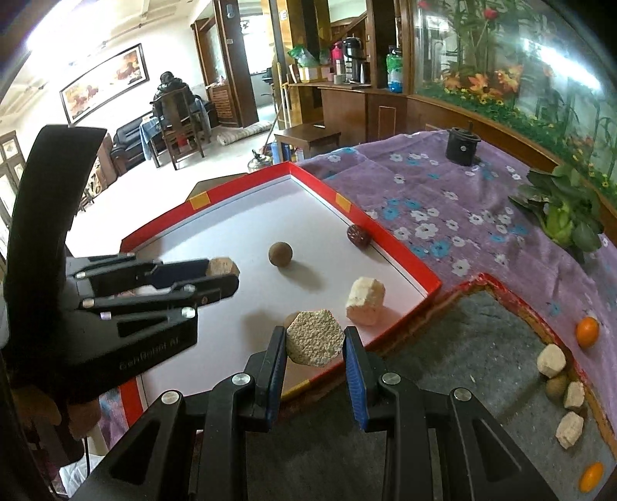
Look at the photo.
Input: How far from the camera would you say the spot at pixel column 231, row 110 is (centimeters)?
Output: 292.2cm.
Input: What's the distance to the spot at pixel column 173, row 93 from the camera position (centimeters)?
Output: About 168.8cm from the camera.
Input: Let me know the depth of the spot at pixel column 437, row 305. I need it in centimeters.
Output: That's 17.4cm.
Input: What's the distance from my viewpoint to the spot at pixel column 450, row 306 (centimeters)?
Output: It's 17.2cm away.
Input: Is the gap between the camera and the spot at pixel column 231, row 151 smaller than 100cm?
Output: No
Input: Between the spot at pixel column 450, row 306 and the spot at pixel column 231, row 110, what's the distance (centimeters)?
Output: About 401.9cm, straight-line.
